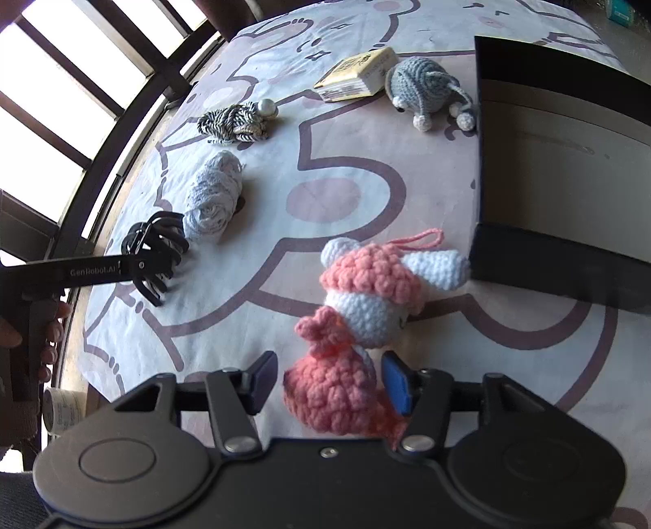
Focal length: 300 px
Is the separation between the black box near column 561, row 162 and the camera under 73 mm?
Answer: No.
What's the distance from my viewpoint to the pink doll near column 358, row 325?
Answer: Maybe 122 mm.
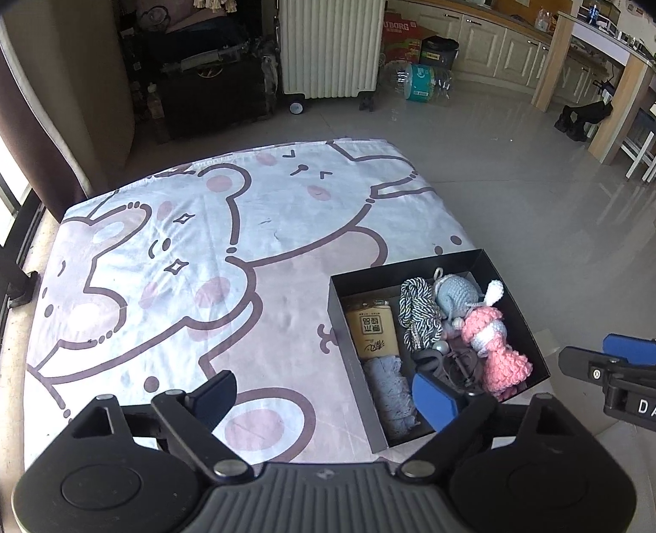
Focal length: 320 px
Is the separation between point column 462, row 303 and the camera under 400 mm?
Answer: Yes.
What's the distance from my viewpoint to point column 154, row 265?
Answer: Maybe 405 mm.
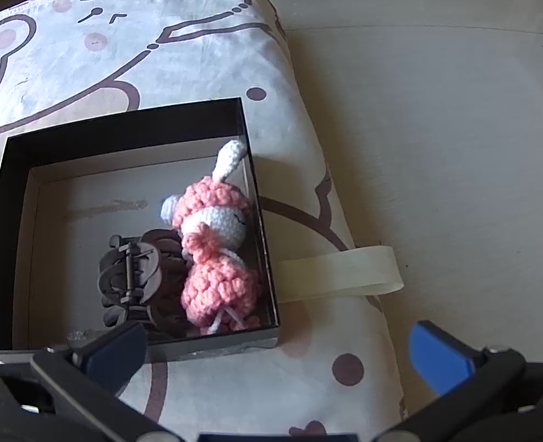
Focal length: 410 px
Is the separation between point column 213, row 48 and the camera under 300 mm?
Answer: No.
What's the distance from my viewpoint to the pale strap near column 339, row 274?
Answer: Maybe 299 mm.
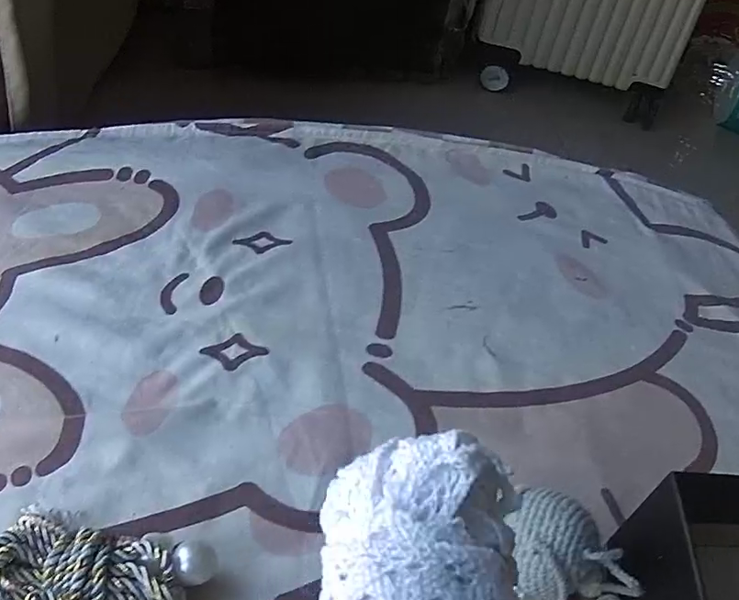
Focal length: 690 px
Is the separation between the pearl bead near column 195, row 562 and the camera under 400 mm?
Answer: Yes.
What's the distance from my viewpoint to point column 717, row 388?
Answer: Maybe 410 mm.
